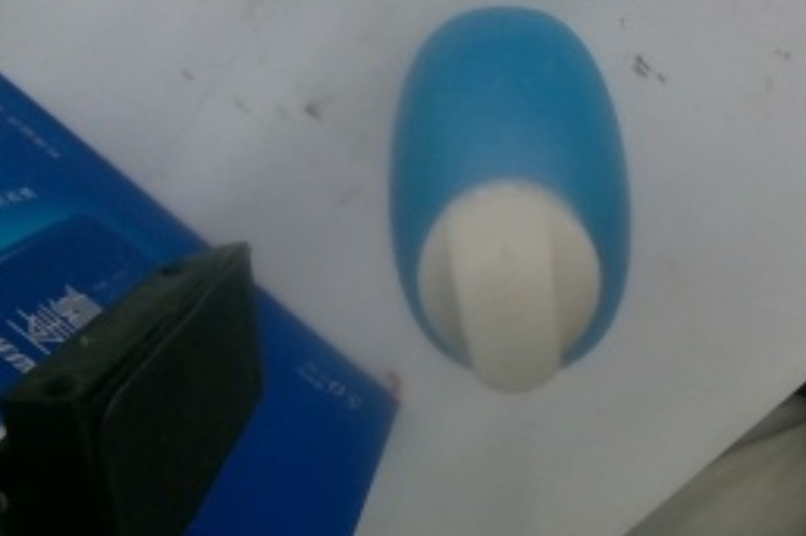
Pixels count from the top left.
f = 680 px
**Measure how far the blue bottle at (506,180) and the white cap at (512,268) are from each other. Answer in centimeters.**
2

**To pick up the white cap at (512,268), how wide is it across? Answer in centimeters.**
3

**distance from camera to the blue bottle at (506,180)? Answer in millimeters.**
127

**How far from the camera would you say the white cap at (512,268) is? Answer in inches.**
5

